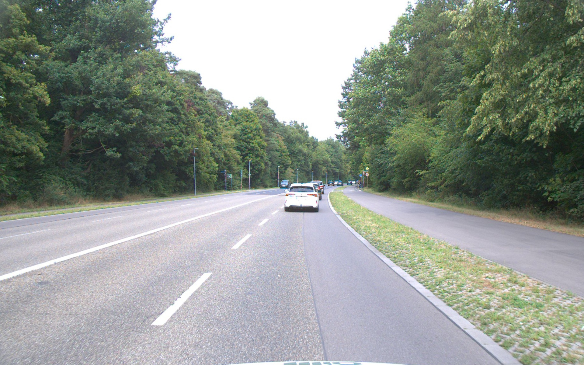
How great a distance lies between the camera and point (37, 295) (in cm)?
641

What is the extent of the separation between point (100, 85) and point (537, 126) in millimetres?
26424

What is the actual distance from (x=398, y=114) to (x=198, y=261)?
151 feet

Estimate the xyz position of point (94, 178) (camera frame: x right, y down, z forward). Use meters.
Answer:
(-16.02, -0.10, 38.81)

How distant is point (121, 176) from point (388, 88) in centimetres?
2984

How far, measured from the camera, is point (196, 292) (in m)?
6.60

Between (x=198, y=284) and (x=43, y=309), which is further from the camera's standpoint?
(x=198, y=284)

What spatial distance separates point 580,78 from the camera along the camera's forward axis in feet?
48.4

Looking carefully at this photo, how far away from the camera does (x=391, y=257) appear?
10.2m

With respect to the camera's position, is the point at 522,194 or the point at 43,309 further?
the point at 522,194

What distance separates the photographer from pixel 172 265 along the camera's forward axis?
344 inches

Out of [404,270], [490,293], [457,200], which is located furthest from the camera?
[457,200]

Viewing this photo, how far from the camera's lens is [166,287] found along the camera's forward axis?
689 centimetres

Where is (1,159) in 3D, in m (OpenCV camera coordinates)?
(-16.07, -1.02, 26.76)

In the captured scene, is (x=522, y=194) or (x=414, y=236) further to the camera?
(x=522, y=194)

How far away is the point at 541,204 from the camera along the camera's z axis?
23649 millimetres

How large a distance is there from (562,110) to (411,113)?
31.5 meters

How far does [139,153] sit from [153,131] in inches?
88.2

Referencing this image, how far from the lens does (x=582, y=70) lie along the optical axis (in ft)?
50.3

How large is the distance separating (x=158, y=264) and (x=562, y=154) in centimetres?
1767

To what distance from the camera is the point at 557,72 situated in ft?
50.9

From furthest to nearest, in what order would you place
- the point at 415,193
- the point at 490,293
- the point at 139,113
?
the point at 415,193
the point at 139,113
the point at 490,293

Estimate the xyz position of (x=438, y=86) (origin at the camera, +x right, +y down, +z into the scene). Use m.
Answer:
(12.60, -7.91, 43.68)
